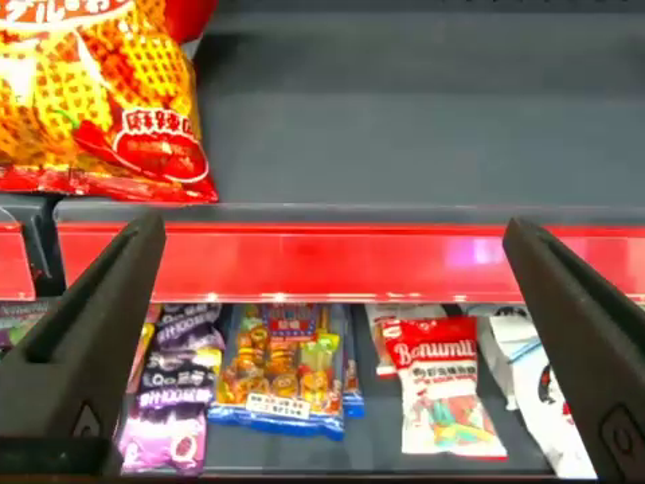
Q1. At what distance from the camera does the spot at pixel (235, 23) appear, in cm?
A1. Around 38.0 centimeters

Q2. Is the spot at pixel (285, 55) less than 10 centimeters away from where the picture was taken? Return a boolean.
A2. False

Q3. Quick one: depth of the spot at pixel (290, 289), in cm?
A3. Around 21.1 centimeters

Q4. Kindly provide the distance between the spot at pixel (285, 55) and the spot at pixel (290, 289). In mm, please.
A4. Around 207 millimeters

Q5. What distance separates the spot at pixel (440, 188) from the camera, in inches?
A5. Around 8.8 inches

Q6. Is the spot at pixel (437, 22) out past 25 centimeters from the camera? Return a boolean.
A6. True

